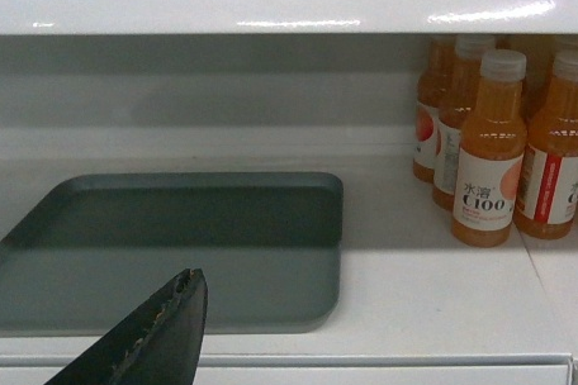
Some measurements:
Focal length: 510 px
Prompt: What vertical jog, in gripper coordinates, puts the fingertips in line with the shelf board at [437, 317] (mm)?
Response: The up/down offset of the shelf board at [437, 317] from the tool axis, in gripper coordinates, is 262 mm down.

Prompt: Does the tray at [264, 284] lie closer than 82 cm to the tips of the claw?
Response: yes

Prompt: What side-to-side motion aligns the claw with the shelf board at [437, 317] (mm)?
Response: 51 mm right to line up with the shelf board at [437, 317].

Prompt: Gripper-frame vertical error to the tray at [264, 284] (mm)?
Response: The TCP, moving up or down in gripper coordinates to center on the tray at [264, 284], needs to go 256 mm down.

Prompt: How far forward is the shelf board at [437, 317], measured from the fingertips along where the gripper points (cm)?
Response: Approx. 23.9 cm.

